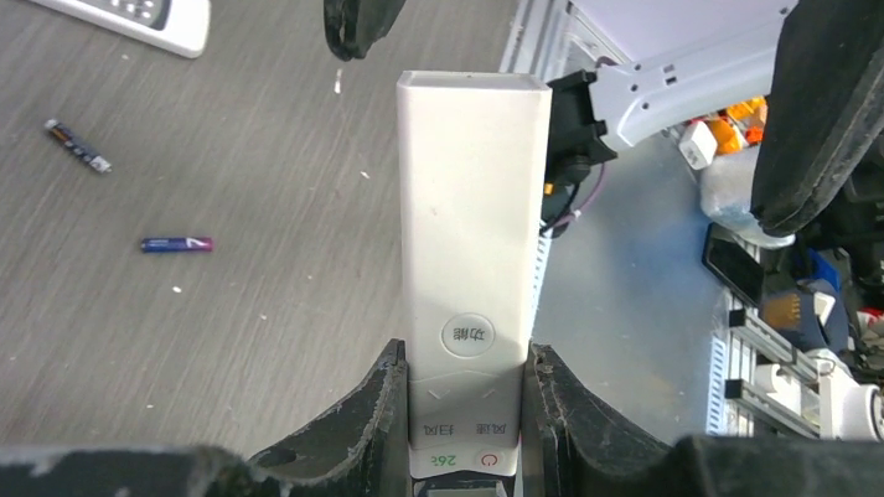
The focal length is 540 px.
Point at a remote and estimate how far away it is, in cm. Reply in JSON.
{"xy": [471, 115], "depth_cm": 10.1}
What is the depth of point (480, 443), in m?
0.137
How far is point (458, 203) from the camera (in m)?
0.108
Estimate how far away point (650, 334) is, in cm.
70.6
